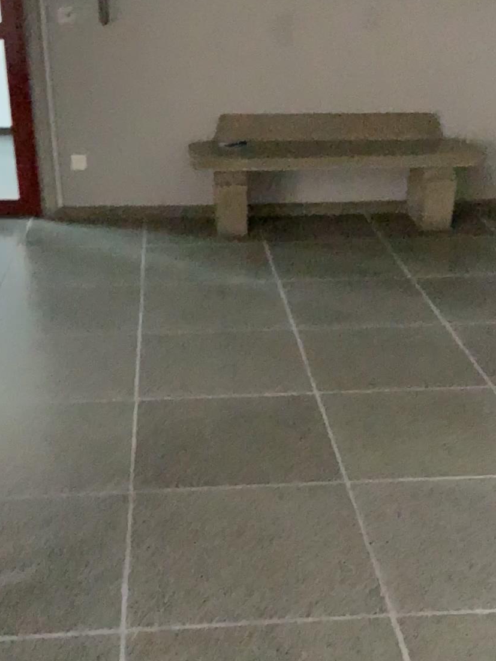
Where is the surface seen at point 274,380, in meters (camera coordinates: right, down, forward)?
(0.11, 0.20, 3.75)

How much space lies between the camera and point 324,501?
2.91m

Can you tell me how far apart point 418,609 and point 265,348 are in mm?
1788

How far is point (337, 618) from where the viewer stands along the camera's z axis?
2371 millimetres

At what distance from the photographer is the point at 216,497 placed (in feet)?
9.61

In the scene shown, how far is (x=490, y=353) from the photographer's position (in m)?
4.01

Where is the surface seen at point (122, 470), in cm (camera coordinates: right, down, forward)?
(-41, 45, 309)

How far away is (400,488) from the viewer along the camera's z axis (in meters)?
2.99

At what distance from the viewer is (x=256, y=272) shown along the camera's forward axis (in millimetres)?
4974

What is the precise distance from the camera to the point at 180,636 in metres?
2.30

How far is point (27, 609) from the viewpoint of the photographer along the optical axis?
241 cm

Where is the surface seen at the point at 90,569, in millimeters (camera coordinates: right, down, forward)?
(-430, 651, 2572)

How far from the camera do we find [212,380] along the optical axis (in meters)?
3.75
